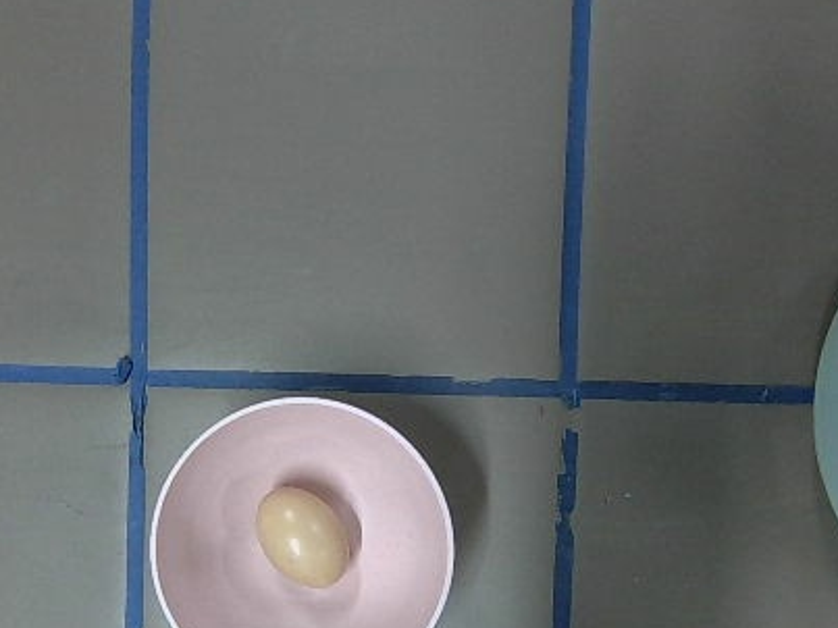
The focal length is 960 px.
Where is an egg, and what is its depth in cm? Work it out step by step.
Location: (302, 533)
Edge pixels: (264, 498), (341, 575)
Span in the image = √((341 − 264)² + (575 − 498)²) = 109 px
Real span ≈ 5.7 cm
Depth = focal length × real span ÷ span in the image = 960 × 5.7 ÷ 109 = 50.2 cm
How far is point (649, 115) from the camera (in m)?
0.52
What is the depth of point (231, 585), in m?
0.52
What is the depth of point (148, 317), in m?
0.54
